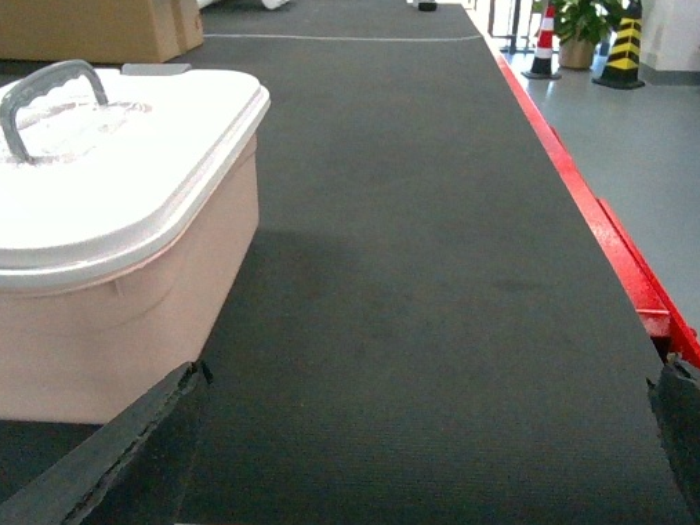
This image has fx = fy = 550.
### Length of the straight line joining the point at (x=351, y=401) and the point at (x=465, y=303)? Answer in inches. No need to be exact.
Around 6 in.

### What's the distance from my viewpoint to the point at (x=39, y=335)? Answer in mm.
Around 303 mm.

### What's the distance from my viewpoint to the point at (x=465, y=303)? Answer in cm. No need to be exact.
Around 48 cm.

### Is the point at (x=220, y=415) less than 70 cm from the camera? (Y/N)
Y.

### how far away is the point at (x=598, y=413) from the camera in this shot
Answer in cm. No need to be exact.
Around 37 cm.

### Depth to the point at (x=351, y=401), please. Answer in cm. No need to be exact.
Around 39 cm.

